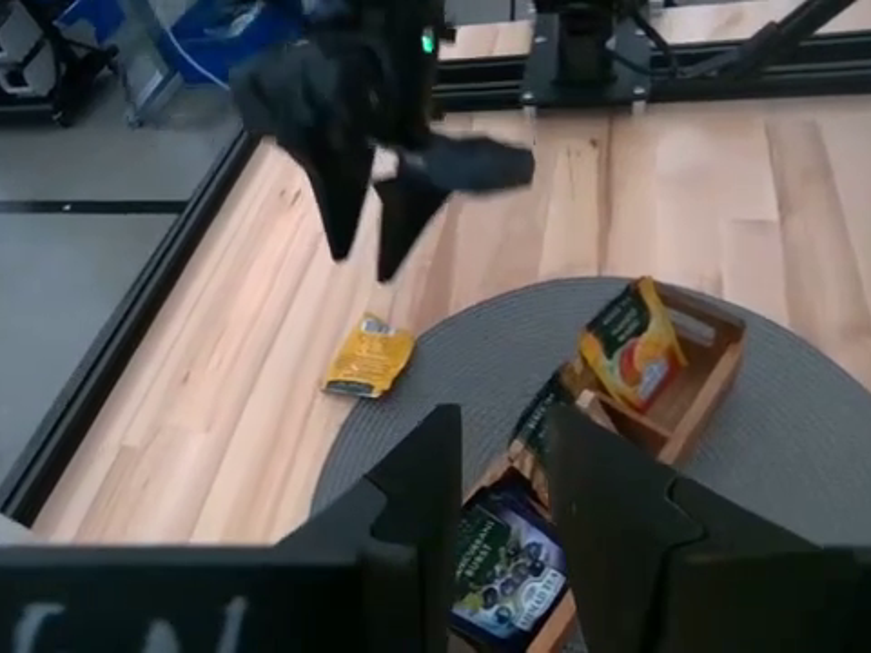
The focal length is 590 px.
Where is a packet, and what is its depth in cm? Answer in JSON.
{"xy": [367, 365], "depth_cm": 44.3}
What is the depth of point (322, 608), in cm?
3.5
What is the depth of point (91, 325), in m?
1.839
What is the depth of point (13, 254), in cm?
214.3
